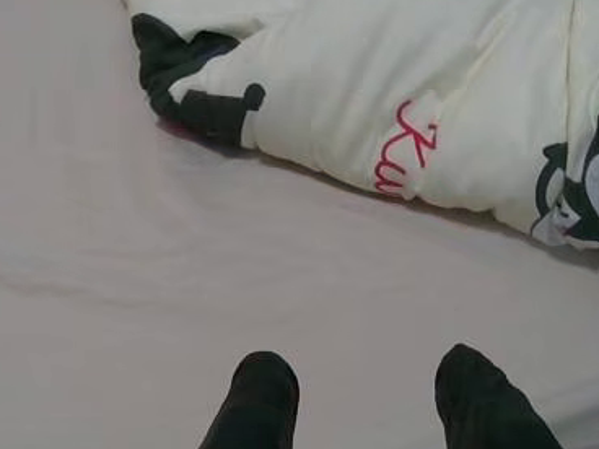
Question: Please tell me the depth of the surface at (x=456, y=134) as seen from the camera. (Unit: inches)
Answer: about 16.7 in

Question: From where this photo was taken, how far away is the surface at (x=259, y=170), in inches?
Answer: about 19.4 in

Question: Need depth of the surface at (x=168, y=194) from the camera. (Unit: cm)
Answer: about 48.1 cm

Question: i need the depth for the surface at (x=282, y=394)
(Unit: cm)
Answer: about 9.1 cm

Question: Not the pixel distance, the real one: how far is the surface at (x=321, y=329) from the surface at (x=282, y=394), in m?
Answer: about 0.322 m

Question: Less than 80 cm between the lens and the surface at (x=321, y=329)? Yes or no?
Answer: yes

